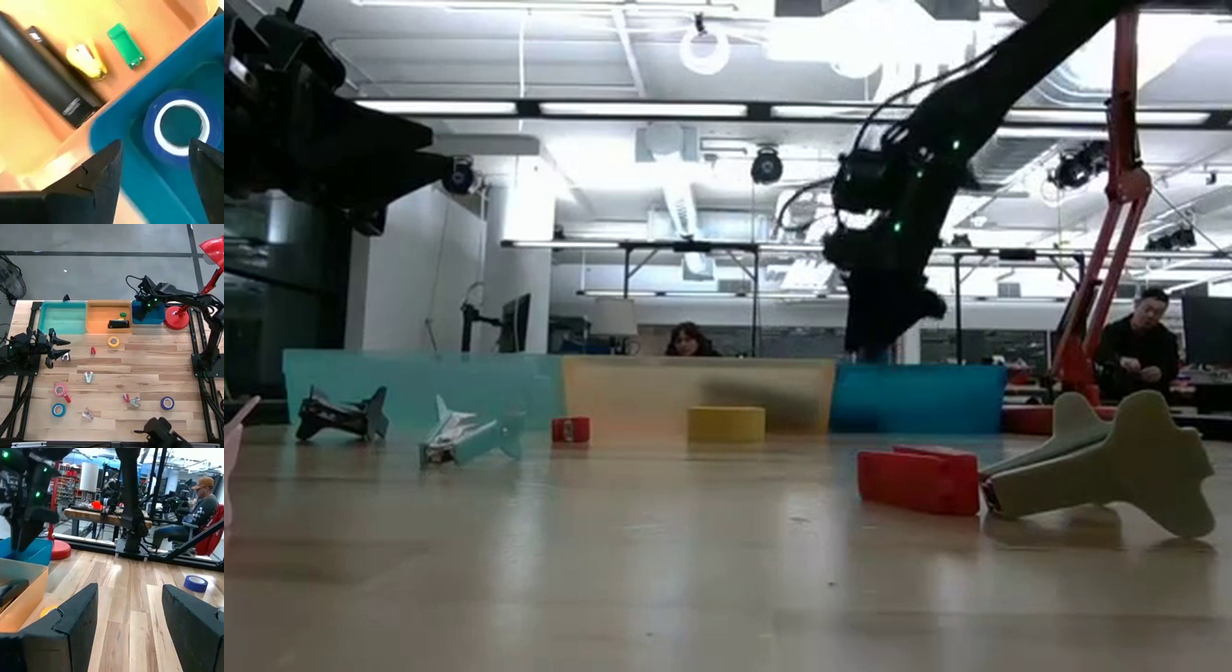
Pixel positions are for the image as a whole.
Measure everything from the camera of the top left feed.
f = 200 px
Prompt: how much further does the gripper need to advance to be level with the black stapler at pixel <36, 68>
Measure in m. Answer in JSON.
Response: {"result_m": 0.059}

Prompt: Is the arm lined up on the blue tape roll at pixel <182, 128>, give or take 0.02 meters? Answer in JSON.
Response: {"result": false}

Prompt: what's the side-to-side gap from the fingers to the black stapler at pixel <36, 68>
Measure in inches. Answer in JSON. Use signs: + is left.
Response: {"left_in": 3.5}

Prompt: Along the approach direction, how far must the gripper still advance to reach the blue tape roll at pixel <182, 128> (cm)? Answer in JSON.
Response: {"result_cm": 6.8}

